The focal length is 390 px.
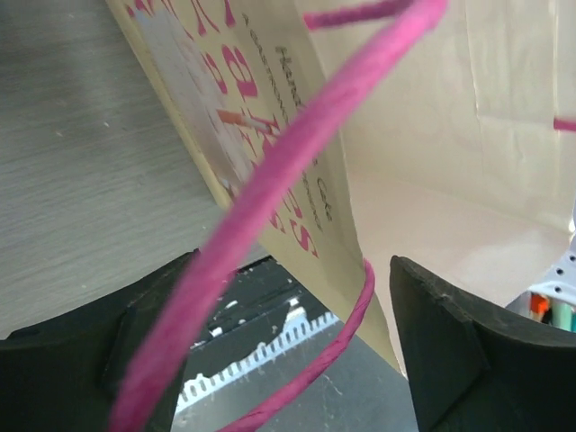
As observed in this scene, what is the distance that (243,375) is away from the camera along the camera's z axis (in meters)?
0.454

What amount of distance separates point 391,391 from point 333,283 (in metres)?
0.523

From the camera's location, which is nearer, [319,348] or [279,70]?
[279,70]

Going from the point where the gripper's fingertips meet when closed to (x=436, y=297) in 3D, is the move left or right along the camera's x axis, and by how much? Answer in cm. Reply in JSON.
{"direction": "right", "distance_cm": 3.6}

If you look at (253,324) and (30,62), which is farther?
(253,324)

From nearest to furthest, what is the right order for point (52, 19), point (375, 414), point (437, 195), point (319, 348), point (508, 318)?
point (508, 318), point (437, 195), point (52, 19), point (319, 348), point (375, 414)

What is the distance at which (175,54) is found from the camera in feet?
0.702

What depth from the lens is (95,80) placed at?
30.5 centimetres

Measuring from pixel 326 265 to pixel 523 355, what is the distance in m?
0.116

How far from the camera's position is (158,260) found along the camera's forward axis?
1.212 feet

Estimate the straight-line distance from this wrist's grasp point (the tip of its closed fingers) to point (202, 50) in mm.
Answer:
104

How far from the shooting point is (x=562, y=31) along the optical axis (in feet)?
0.485

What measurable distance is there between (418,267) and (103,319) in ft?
0.306

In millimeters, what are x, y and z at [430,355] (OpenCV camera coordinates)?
(39, 38, 103)

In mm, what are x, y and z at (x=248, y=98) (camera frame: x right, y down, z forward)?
(-16, -48, 159)

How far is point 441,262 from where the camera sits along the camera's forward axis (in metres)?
0.203

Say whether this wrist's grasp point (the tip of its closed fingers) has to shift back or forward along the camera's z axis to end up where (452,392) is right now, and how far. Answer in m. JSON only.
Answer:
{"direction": "back", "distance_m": 0.061}

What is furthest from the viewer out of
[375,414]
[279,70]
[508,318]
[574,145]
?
[375,414]

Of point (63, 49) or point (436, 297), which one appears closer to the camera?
point (436, 297)

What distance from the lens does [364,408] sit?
588 millimetres

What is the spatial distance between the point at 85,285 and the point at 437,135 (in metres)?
0.309

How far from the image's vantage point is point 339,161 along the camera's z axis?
11.6cm

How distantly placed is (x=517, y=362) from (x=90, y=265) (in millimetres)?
349

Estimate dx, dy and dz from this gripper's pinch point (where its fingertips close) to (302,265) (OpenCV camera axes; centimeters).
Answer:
(0.5, 0.8, 6.1)

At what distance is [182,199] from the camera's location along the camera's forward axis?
0.364 m

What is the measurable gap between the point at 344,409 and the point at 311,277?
44.3 cm

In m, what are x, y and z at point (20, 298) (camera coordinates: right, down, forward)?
(-0.217, 0.067, 0.320)
